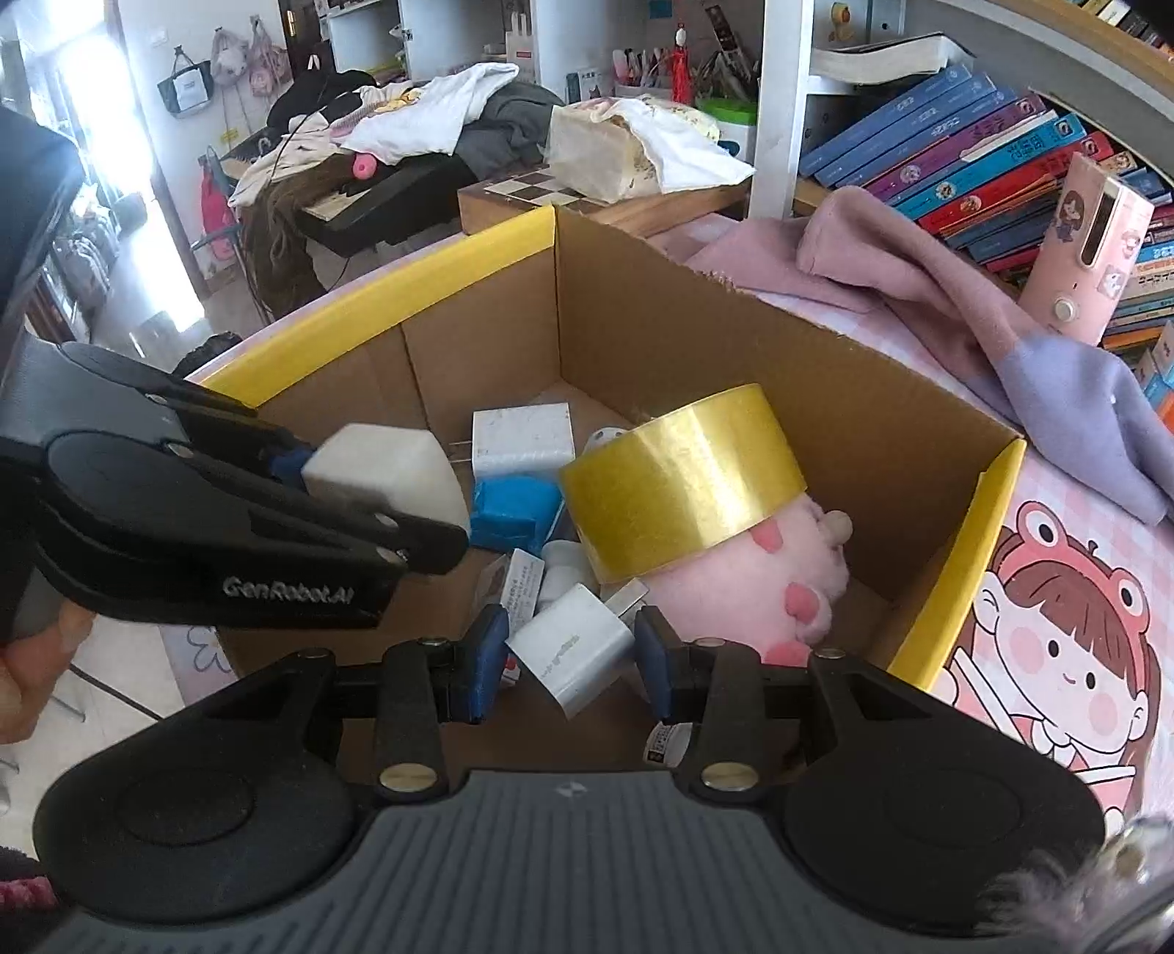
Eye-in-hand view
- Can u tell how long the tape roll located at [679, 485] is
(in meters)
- About 0.079 meters, I think.
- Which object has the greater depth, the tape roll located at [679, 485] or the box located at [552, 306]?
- That's the box.
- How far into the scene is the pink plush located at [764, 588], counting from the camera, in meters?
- The camera is 0.161 meters from the pink plush located at [764, 588].
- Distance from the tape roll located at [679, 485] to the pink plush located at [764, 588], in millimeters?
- ~42 millimeters
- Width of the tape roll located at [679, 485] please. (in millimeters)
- My estimate is 42 millimeters.
